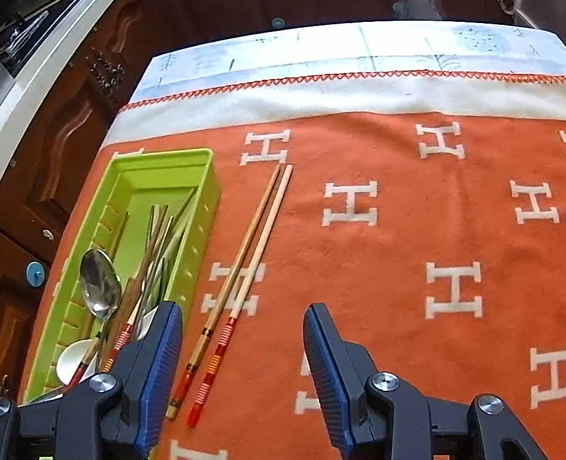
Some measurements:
If I'm looking through this camera, how far away is the chopsticks at pixel (248, 279), in meters? -> Roughly 0.289m from the viewpoint.
If I'm looking through this camera, how far away is pixel (30, 236), in meters? -> Roughly 0.426m from the viewpoint.
If I'm looking through this camera, how far away is the tray at pixel (204, 198), in meters? -> Roughly 0.302m from the viewpoint.
If I'm looking through this camera, how far away is pixel (479, 301), in meters? -> Roughly 0.245m from the viewpoint.
If I'm looking through this camera, how far away is pixel (124, 190), in meters? -> Roughly 0.353m from the viewpoint.
If I'm looking through this camera, how far away is pixel (36, 263), in meters? -> Roughly 0.431m from the viewpoint.
